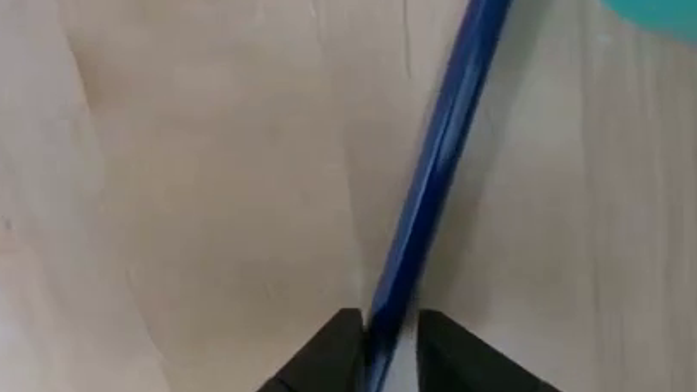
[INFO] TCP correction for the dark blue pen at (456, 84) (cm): 1 to the right / 5 up
